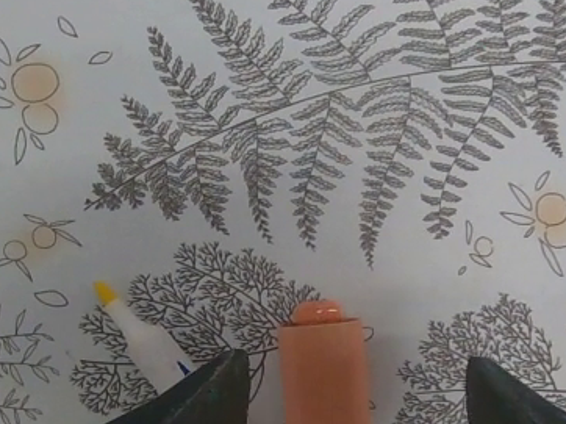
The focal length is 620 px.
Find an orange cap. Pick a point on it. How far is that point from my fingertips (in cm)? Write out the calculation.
Where the fingertips would meet: pixel (355, 369), depth ≈ 14.9 cm
Orange cap: pixel (322, 355), depth ≈ 16.6 cm
Ahead = object depth - fingertip depth = 16.6 - 14.9 = 1.7 cm
Right of the fingertips ≈ -0.9 cm
Down from the fingertips ≈ -0.2 cm
Straight-line distance = √(ahead² + right² + down²) = √(1.7² + (-0.9)² + (-0.2)²) = 1.9 cm
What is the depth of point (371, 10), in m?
0.18
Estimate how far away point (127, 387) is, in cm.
18.0
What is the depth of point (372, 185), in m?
0.18
